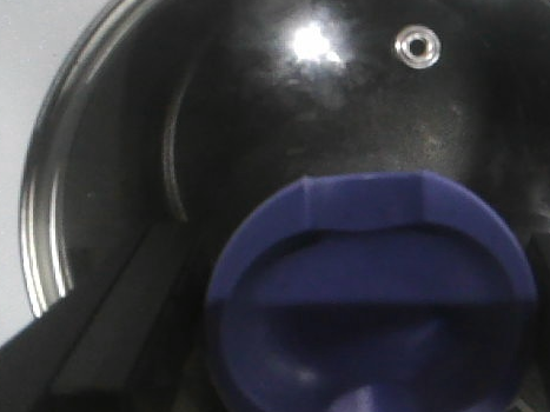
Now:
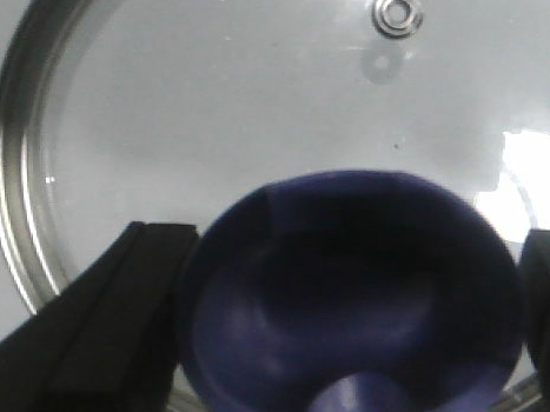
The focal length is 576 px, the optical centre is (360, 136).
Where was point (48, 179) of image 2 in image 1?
out of view
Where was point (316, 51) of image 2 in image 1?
out of view
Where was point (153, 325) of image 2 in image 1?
on the gripper
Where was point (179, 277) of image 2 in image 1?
on the gripper
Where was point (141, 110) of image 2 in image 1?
out of view
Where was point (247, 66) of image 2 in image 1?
out of view
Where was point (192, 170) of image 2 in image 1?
out of view
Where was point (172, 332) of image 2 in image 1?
on the gripper
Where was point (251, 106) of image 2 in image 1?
out of view
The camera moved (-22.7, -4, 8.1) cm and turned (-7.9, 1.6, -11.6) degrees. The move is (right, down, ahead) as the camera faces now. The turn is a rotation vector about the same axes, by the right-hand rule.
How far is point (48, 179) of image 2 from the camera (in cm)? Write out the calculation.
Same point in image 1: out of view, so can't triangulate
Depth by eye ≈ 15.2 cm
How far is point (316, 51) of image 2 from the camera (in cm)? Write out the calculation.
Same point in image 1: out of view, so can't triangulate
Depth by eye ≈ 14.4 cm
